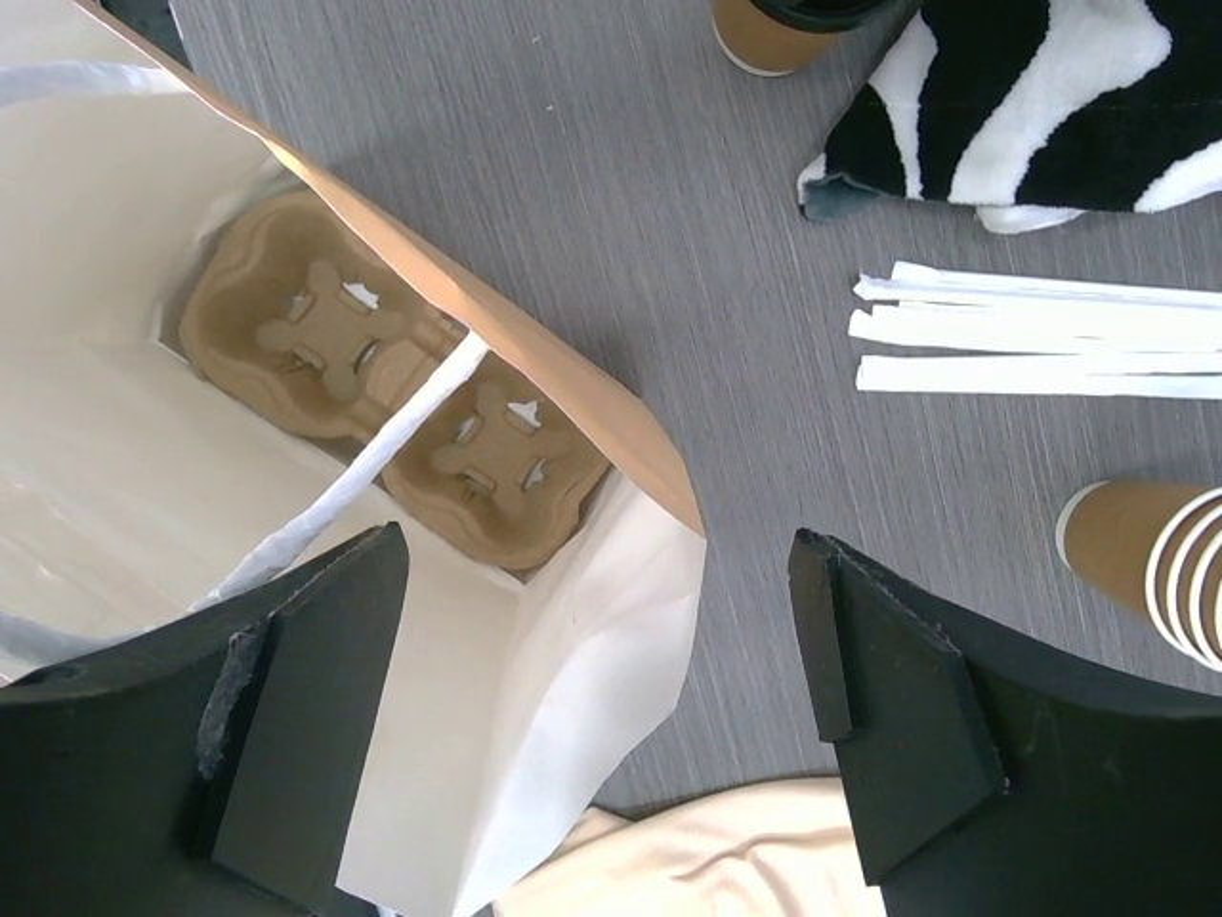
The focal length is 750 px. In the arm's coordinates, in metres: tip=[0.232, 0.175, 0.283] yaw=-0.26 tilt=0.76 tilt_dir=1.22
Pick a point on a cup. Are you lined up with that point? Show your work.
Cup: pixel (770, 37)
Where the gripper would land if lowered vertically: (569, 433)
Gap right in the picture ≈ 0.092 m
Gap up in the picture ≈ 0.190 m
Picture right, in the arm's axes = (cos(yaw), sin(yaw)) = (cos(-0.26), sin(-0.26)) = (0.966, -0.257)
Picture up, in the arm's axes = (-sin(yaw), cos(yaw)) = (0.257, 0.966)
Move = gap right × picture right + gap up × picture up = 0.092 × (0.966, -0.257) + 0.190 × (0.257, 0.966) = (0.138, 0.160) m
Goal = tip + move = (0.232, 0.175) + (0.138, 0.160) = (0.370, 0.335) m
Length of the move = √(0.138² + 0.160²) = 0.211 m
Lined up (within 0.02 m)? 0.211 ≥ 0.02, so no
